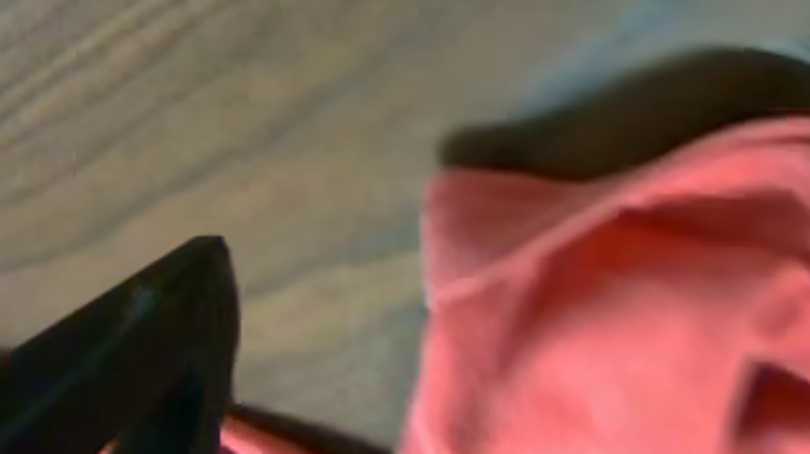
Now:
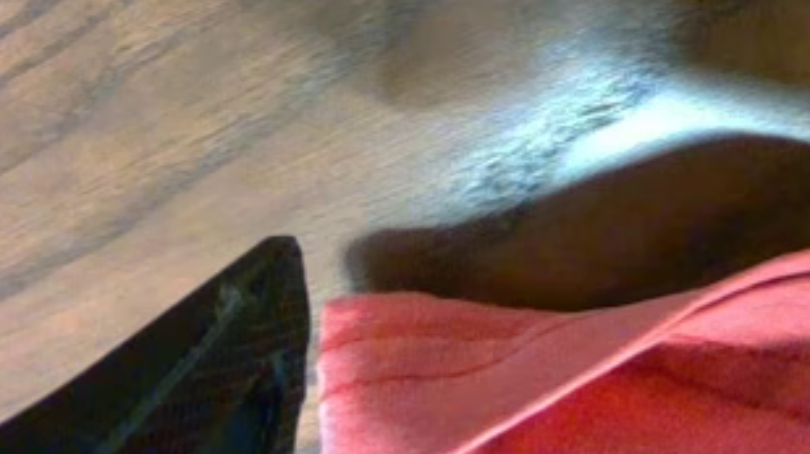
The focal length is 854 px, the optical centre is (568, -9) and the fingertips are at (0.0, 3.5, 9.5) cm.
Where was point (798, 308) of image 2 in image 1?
[763, 167]
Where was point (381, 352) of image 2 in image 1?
[464, 207]
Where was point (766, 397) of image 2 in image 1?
[741, 235]
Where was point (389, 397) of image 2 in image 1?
[470, 236]
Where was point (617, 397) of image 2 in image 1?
[625, 234]
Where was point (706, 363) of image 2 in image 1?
[693, 209]
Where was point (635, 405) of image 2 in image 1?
[640, 240]
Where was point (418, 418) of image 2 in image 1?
[491, 249]
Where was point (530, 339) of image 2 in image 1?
[571, 196]
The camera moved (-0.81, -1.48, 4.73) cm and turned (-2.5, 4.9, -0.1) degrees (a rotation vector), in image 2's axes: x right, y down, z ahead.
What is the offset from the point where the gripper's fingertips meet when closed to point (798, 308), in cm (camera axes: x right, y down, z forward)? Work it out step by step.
In image 1: (763, 167)
Lens distortion: small
Without the rotation = (763, 167) rotated by (2.5, -4.9, 0.1) degrees = (686, 126)
Shift in y = 126 - 308 = -182 px
Pixels from centre = 126 - (-9) = 135 px
Depth = (focal length * move down - pixels from centre * move ahead) / shift = (854 * (-1.48) - 135 * 4.73) / (-182) = (-1263.92 - 638.55) / (-182) = -1902.47 / (-182) = 10.5 cm
Right of the camera = (x - centre x) * depth / focal length = (798 - 568) * 10.5 / 854 = 2.8 cm
Down from the camera = (y - centre y) * depth / focal length = (308 - (-9)) * 10.5 / 854 = 3.9 cm
From the fingertips = (right, down, depth) - fingertips = (2.8, 3.9, 10.5) - (0.0, 3.5, 9.5) = (2.8, 0.4, 1.0) cm
Between the fingers? maybe
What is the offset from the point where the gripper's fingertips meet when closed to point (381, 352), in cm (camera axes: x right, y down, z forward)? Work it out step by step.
In image 1: (464, 207)
Lens distortion: small
Without the rotation = (464, 207) rotated by (2.5, -4.9, 0.1) degrees = (390, 170)
Shift in y = 170 - 352 = -182 px
Pixels from centre = 170 - (-9) = 179 px
Depth = (focal length * move down - pixels from centre * move ahead) / shift = (854 * (-1.48) - 179 * 4.73) / (-182) = (-1263.92 - 846.67) / (-182) = -2110.59 / (-182) = 11.6 cm
Right of the camera = (x - centre x) * depth / focal length = (381 - 568) * 11.6 / 854 = -2.5 cm
Down from the camera = (y - centre y) * depth / focal length = (352 - (-9)) * 11.6 / 854 = 4.9 cm
From the fingertips = (right, down, depth) - fingertips = (-2.5, 4.9, 11.6) - (0.0, 3.5, 9.5) = (-2.5, 1.4, 2.1) cm
Between the fingers? no
